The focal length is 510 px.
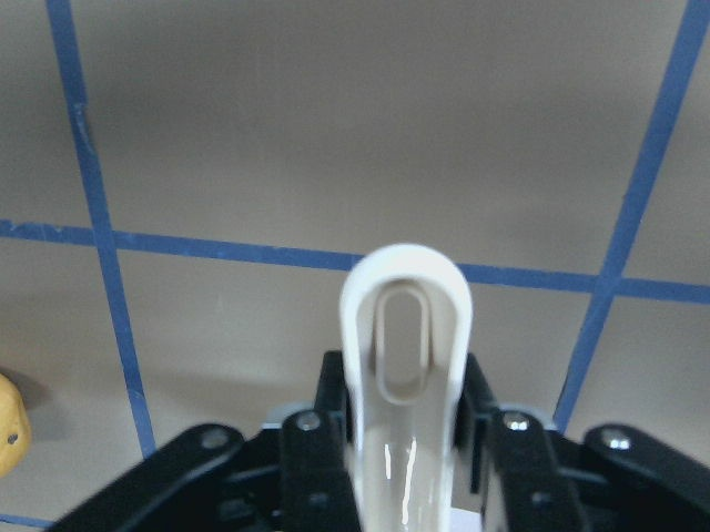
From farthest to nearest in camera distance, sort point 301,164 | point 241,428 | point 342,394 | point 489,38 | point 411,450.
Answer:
point 241,428 > point 301,164 > point 489,38 > point 411,450 > point 342,394

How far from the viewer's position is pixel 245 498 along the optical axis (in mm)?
102

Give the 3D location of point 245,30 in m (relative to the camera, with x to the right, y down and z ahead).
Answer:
(-0.046, -0.094, 0.205)

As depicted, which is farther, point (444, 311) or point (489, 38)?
point (489, 38)

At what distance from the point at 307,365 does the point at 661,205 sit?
18.5 cm

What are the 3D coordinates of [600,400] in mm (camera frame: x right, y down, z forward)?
(124, 70, 264)

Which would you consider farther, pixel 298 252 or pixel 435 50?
pixel 298 252

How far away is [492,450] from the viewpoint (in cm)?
9.7

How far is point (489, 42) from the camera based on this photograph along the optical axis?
199 millimetres

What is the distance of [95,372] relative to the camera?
295 mm

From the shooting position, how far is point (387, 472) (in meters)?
0.15

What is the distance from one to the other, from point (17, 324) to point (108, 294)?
6.3 centimetres

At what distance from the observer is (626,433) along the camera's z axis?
4.09 inches

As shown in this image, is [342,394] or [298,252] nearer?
[342,394]

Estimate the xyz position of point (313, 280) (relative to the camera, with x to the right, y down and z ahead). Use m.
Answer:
(-0.023, 0.008, 0.252)

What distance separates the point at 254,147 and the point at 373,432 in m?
0.14

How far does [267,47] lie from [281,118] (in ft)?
0.09

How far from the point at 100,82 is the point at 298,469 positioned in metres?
0.20

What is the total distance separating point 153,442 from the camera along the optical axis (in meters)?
0.32

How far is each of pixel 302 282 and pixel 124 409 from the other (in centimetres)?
14.6

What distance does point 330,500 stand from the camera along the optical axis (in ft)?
0.27

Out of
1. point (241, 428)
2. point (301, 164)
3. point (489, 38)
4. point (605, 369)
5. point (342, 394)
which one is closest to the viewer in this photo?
point (342, 394)

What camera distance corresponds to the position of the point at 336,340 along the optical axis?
267mm
